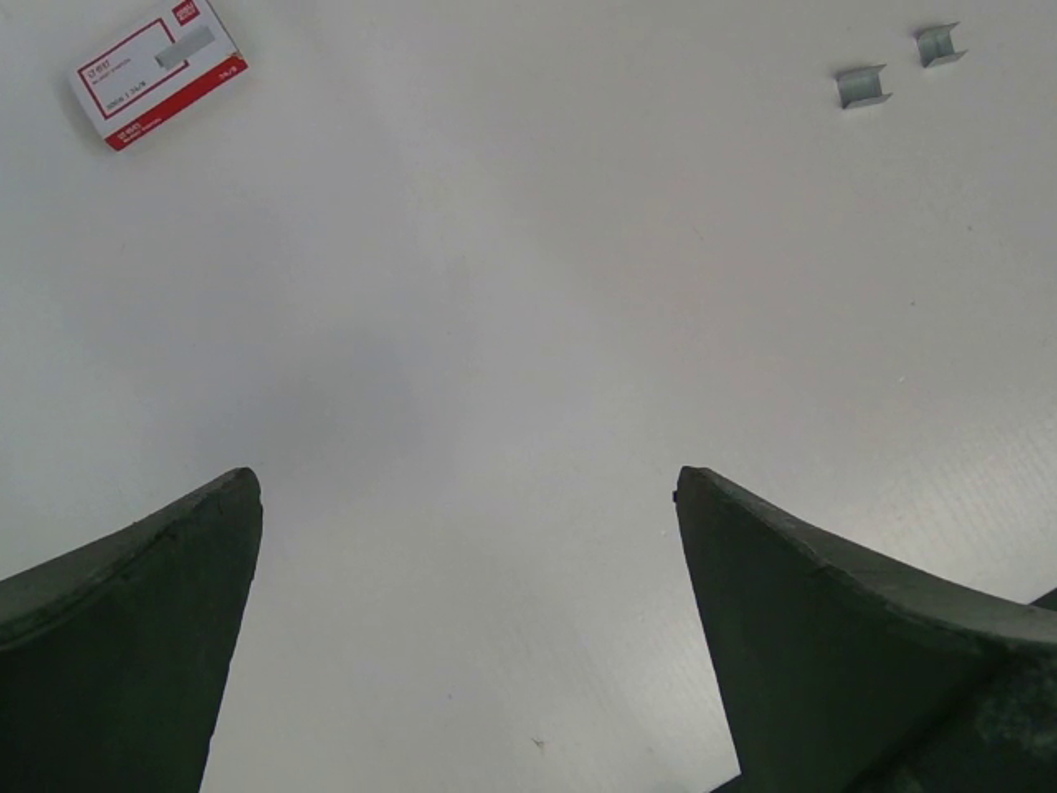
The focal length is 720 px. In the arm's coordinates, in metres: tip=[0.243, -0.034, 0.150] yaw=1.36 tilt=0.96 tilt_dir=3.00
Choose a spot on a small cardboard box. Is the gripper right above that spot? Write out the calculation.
Small cardboard box: at (172, 56)
Spot straight below the gripper: (505, 469)
Error right in the image ≈ -0.139 m
Error up in the image ≈ 0.173 m
Image right, in the arm's axes = (cos(yaw), sin(yaw)) = (cos(1.36), sin(1.36)) = (0.209, 0.978)
Image up, in the arm's axes = (-sin(yaw), cos(yaw)) = (-0.978, 0.209)
Move = error right × image right + error up × image up = -0.139 × (0.209, 0.978) + 0.173 × (-0.978, 0.209) = (-0.198, -0.100) m
Goal = tip + move = (0.243, -0.034) + (-0.198, -0.100) = (0.045, -0.134) m
Distance to move = √((-0.198)² + (-0.100)²) = 0.222 m
Lined up (within 0.02 m)? 0.222 ≥ 0.02, so no
